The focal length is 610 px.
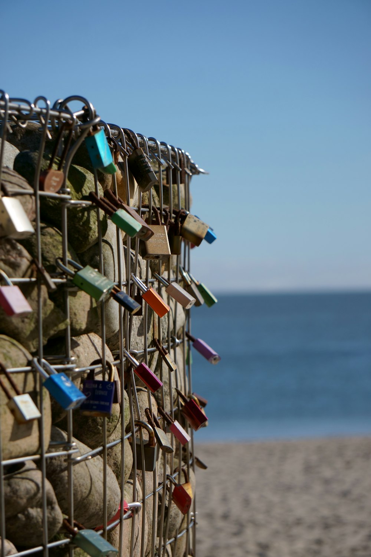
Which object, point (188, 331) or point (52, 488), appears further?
point (188, 331)

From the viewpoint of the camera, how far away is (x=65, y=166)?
5.65 feet

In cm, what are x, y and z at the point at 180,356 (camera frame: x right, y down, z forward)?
(-2, 39, 302)

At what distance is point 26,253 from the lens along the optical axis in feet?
5.53

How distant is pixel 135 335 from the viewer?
7.54ft

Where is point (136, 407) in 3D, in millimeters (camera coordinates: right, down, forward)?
(-175, 464, 2182)

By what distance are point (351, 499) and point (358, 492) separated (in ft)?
1.21

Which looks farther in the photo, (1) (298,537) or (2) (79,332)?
(1) (298,537)

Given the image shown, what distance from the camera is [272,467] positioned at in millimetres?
11922

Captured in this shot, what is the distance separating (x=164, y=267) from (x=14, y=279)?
1.13 m

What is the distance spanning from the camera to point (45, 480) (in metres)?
1.73

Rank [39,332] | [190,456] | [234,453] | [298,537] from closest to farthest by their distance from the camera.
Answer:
1. [39,332]
2. [190,456]
3. [298,537]
4. [234,453]

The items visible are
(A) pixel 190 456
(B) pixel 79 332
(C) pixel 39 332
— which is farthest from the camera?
(A) pixel 190 456

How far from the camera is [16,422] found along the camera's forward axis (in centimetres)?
159

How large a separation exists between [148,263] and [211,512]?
764 cm

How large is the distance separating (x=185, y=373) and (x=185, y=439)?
0.65 metres

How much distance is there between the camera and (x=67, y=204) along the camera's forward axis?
5.64ft

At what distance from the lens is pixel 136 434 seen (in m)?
2.28

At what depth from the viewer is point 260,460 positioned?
501 inches

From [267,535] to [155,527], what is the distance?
630 cm

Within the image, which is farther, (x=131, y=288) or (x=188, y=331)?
(x=188, y=331)

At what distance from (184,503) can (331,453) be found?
11.3 m

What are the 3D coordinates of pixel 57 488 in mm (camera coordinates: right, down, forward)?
(-383, 629, 1816)
